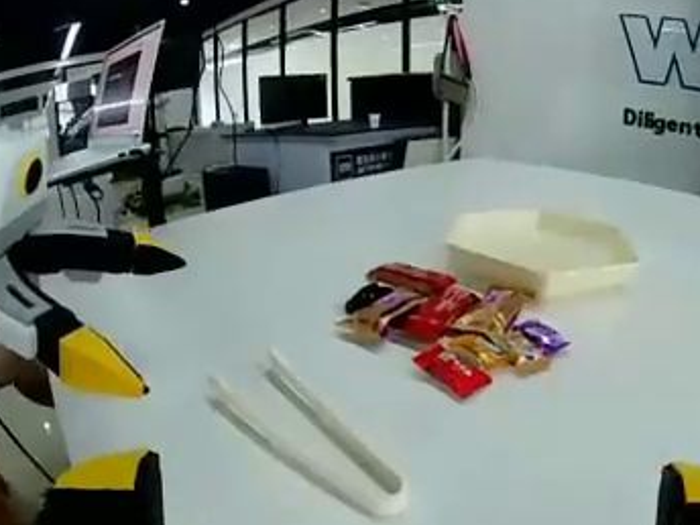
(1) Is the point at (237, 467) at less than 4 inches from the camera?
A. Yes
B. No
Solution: B.
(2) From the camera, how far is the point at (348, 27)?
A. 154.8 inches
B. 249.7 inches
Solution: A.
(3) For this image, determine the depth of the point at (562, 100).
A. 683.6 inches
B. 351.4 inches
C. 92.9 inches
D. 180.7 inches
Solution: C.
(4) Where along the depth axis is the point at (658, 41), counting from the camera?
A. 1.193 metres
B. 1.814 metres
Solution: B.
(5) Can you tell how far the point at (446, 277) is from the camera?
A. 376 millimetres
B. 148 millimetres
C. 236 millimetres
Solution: A.
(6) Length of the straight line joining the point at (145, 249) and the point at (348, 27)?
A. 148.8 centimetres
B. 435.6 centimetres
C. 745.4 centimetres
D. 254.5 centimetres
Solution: B.
